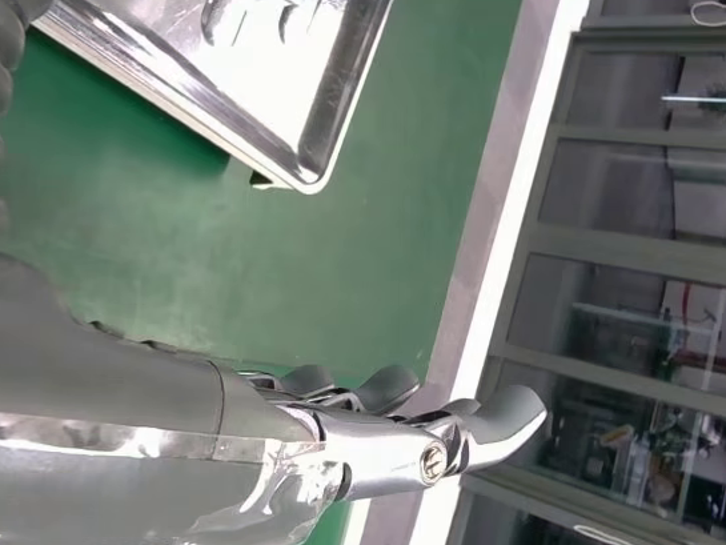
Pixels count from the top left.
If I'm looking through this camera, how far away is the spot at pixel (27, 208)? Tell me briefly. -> Maybe 0.29m.
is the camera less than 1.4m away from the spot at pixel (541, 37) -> Nope
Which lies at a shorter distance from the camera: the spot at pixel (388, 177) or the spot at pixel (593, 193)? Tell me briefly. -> Going with the spot at pixel (388, 177).
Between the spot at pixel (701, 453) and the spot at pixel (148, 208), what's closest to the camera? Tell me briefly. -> The nearer one is the spot at pixel (148, 208).
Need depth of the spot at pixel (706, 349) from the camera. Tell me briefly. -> I'd estimate 2.30m.
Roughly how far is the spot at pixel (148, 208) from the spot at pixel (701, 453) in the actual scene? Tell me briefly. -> Estimated: 2.51m.
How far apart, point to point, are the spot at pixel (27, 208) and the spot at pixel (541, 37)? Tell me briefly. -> 2.61m
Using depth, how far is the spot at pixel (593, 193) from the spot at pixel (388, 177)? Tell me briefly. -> Roughly 2.43m.
